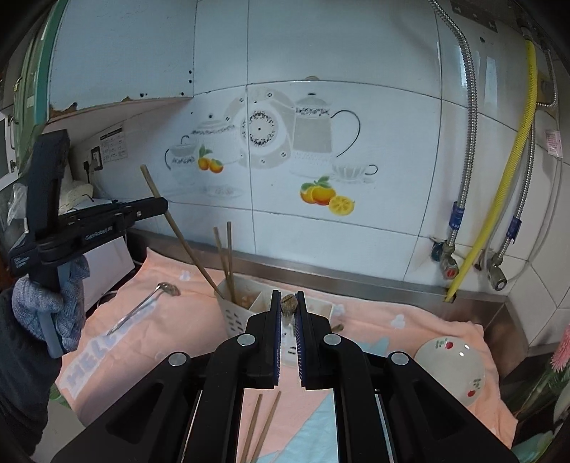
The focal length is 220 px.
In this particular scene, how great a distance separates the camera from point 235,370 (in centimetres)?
5.9

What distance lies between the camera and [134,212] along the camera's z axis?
0.175 m

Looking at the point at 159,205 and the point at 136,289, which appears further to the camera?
the point at 136,289

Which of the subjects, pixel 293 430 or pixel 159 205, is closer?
pixel 159 205

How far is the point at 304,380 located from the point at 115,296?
63.7 centimetres

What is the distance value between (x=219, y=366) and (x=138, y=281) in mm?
635

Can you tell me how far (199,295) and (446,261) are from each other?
0.552 meters

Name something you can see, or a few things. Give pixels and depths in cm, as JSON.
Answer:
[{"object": "towel", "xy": [171, 307], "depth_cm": 47.5}]

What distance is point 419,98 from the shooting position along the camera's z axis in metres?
0.250

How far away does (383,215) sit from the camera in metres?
0.363

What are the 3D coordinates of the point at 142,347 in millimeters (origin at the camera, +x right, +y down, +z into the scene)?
(-319, 252, 365)

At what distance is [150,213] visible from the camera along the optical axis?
0.197 meters

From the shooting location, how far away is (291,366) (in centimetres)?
36.3

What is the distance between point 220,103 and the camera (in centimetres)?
35.5

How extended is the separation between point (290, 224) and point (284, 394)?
32.4 cm

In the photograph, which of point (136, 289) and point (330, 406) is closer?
point (330, 406)

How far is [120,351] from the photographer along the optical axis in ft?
1.117

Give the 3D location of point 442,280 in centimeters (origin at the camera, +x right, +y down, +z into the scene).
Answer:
(33.4, 9.9, 37.2)
